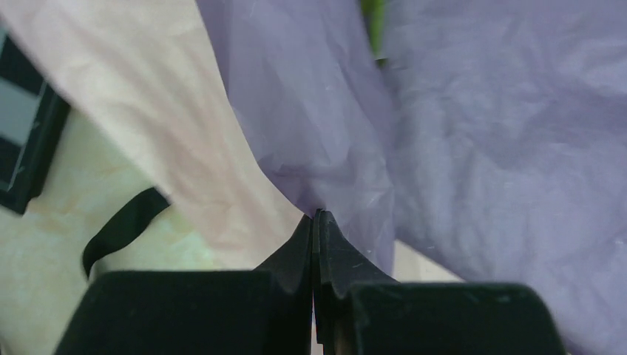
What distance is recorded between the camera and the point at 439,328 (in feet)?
0.099

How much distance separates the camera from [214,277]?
33 mm

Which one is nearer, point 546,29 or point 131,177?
point 546,29

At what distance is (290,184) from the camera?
0.154 m

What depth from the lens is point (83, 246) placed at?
257 mm

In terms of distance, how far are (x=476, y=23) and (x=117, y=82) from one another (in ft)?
0.810

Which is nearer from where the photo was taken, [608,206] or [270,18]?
[270,18]

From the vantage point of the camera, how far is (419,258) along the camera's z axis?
222mm

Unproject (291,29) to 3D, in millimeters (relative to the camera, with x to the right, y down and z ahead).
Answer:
(-13, -73, 156)

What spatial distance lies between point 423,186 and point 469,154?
38mm

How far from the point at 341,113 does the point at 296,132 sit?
0.99 inches

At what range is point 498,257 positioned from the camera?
0.756 feet

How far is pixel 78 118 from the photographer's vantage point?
0.792ft

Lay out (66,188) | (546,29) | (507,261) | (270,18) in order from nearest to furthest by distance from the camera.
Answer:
(270,18) < (546,29) < (507,261) < (66,188)

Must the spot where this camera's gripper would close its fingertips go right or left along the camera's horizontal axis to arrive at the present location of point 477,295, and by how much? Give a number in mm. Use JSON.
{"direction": "right", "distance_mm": 16}

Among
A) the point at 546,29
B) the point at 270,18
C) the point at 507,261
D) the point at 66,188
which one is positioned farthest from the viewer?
the point at 66,188

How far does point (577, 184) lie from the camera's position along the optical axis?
21.8 centimetres

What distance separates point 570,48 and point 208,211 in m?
0.272

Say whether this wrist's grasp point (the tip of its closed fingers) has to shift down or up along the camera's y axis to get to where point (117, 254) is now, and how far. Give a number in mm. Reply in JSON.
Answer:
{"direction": "down", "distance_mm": 43}

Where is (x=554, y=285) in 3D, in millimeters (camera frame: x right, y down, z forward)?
(172, 78, 230)

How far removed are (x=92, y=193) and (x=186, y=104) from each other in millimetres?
110

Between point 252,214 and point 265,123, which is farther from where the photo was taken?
point 252,214

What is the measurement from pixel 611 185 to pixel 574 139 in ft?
0.135

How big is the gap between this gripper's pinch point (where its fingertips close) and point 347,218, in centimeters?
1.7

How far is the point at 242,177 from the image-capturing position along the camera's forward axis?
22.5 centimetres

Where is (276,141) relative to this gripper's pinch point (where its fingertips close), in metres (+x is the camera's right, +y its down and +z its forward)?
(-0.021, -0.037, 0.007)

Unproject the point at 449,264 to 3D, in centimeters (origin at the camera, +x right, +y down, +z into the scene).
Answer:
(9.6, 6.4, 23.4)
